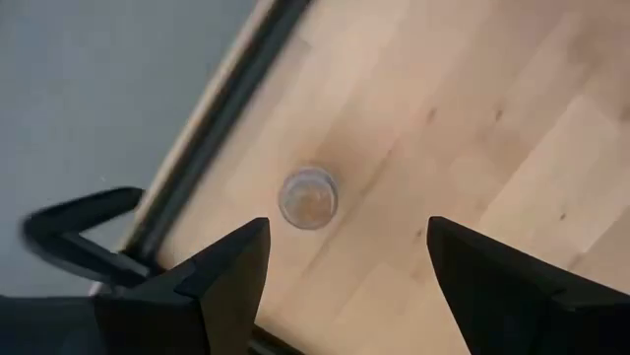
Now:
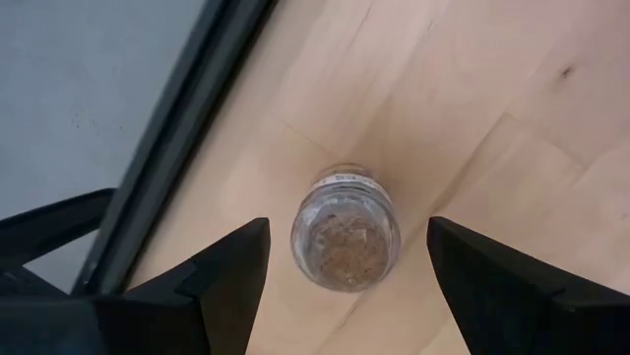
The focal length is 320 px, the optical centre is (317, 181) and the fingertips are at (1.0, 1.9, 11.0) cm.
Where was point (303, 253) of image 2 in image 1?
[285, 206]
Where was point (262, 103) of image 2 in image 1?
[260, 122]
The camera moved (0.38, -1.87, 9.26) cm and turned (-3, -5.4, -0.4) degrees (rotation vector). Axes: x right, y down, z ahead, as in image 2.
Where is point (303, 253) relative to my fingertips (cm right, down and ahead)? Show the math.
In image 1: (285, 206)
Lens distortion: small
With the camera's turn undone = (285, 206) rotated by (3, 5.4, 0.4) degrees = (315, 189)
Shift in y = 189 − 253 = -64 px
Pixels from centre = 189 − 181 = 8 px
Depth = (focal length × move down − pixels from centre × move ahead) ÷ shift = (320 × (-1.87) − 8 × 9.26) ÷ (-64) = (-598.4 − 74.08) ÷ (-64) = -672.48 ÷ (-64) = 10.5 cm
Right of the camera = (x − centre x) × depth ÷ focal length = (303 − 317) × 10.5 ÷ 320 = -0.5 cm
Down from the camera = (y − centre y) × depth ÷ focal length = (253 − 181) × 10.5 ÷ 320 = 2.4 cm
From the fingertips = (right, down, depth) − fingertips = (-0.5, 2.4, 10.5) − (1.0, 1.9, 11.0) = (-1.5, 0.5, -0.5) cm
Between the fingers? yes
